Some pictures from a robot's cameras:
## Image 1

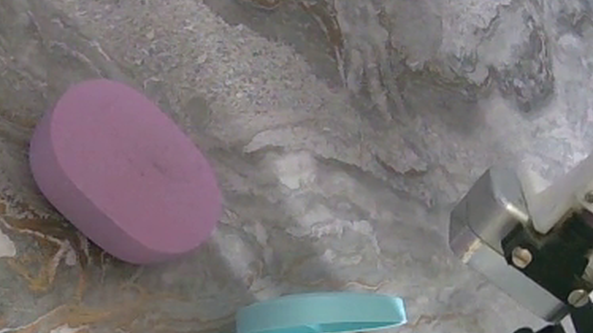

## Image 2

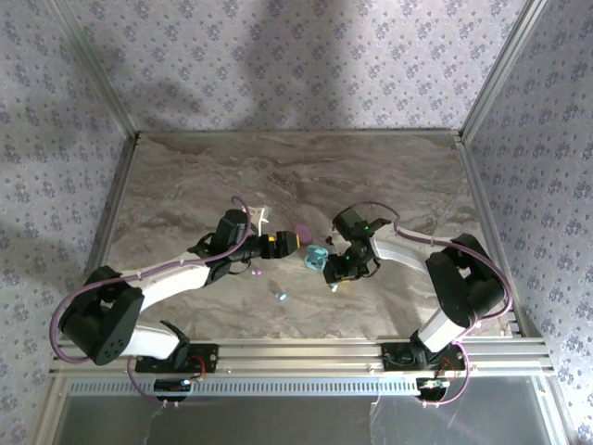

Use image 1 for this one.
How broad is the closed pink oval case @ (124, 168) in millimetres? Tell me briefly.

My estimate is 57 mm.

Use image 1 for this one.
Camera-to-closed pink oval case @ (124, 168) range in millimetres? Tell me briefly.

Its depth is about 177 mm.

